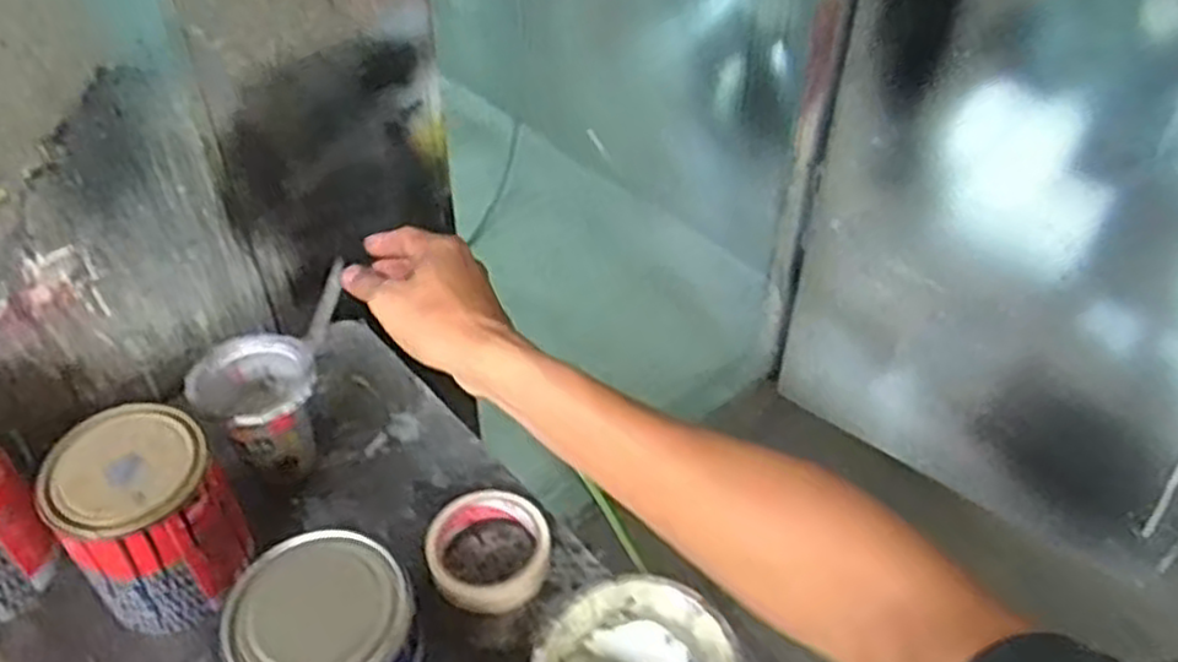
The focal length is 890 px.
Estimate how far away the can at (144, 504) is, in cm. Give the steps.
Opposite edges: (85, 419), (215, 612)
Actual size ≈ 16.8 cm
Size in the image = sqrt((215 - 85)^2 + (612 - 419)^2) = 233 px
Distance from the camera = focal length * actual size / size in the image = 890 * 16.8 / 233 = 64.2 cm
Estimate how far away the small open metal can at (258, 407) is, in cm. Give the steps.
Opposite edges: (272, 333), (272, 479)
Actual size ≈ 12.0 cm
Size in the image = 479 - 333 = 146 px
Distance from the camera = focal length * actual size / size in the image = 890 * 12.0 / 146 = 73.2 cm
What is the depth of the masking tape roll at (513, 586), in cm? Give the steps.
Opposite edges: (423, 550), (551, 550)
Actual size ≈ 9.9 cm
Size in the image = 551 - 423 = 128 px
Distance from the camera = focal length * actual size / size in the image = 890 * 9.9 / 128 = 68.8 cm
